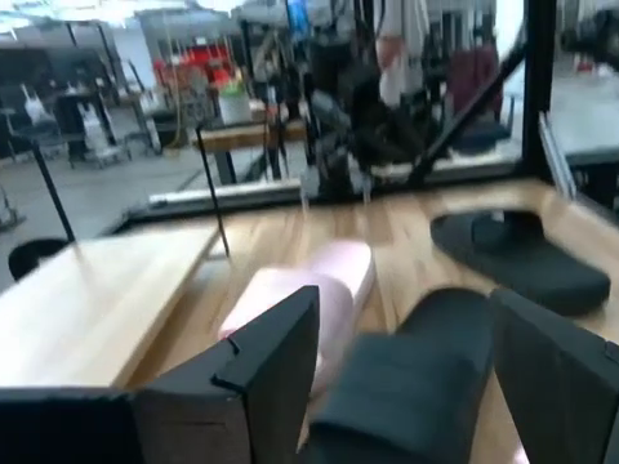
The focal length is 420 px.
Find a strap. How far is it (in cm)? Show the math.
Location: (402, 393)
Edges: (339, 378), (477, 411)
Apparent span = √((477 − 339)² + (411 − 378)²) = 142 px
Real span ≈ 8.7 cm
Depth = focal length × real span / apparent span = 420 × 8.7 / 142 = 25.7 cm
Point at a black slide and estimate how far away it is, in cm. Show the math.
Location: (494, 240)
Edges: (454, 214), (605, 298)
Apparent span = √((605 − 454)² + (298 − 214)²) = 173 px
Real span ≈ 18.5 cm
Depth = focal length × real span / apparent span = 420 × 18.5 / 173 = 44.9 cm
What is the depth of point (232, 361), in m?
0.07
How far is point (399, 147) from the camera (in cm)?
57.4
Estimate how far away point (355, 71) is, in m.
0.60
